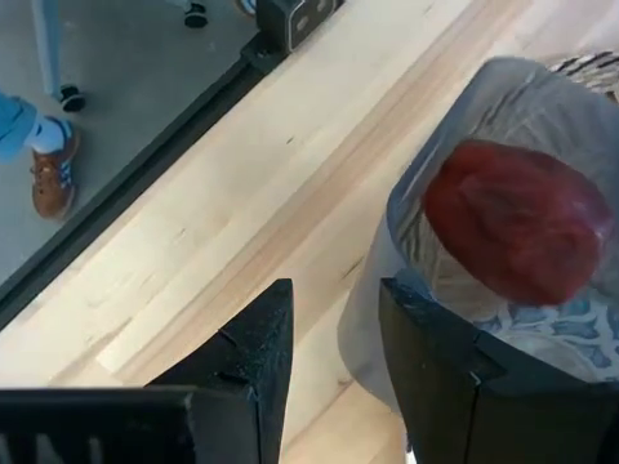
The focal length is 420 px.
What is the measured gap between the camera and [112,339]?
0.264m

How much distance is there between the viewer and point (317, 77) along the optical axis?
11.23 inches

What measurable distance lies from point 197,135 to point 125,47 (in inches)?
38.05

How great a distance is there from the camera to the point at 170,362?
0.876ft

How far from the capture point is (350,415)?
0.909ft

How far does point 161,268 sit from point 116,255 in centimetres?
3.0

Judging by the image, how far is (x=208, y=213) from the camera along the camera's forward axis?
27.4 centimetres

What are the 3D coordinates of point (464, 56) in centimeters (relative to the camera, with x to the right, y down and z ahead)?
(11.0, -12.5, 29.6)

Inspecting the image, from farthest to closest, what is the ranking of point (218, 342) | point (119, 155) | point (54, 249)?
1. point (119, 155)
2. point (54, 249)
3. point (218, 342)

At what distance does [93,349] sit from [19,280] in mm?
64

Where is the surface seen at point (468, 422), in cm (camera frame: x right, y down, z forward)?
(2.4, 2.9, 6.4)

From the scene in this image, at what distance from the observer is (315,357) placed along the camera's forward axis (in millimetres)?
277

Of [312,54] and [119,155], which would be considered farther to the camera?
[119,155]

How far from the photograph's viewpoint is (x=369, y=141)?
287 millimetres

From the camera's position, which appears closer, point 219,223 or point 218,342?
point 218,342

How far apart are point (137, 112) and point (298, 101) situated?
0.889m

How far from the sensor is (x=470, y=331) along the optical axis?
0.250 feet

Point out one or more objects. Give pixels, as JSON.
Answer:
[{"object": "clear plastic bag", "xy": [502, 116]}]
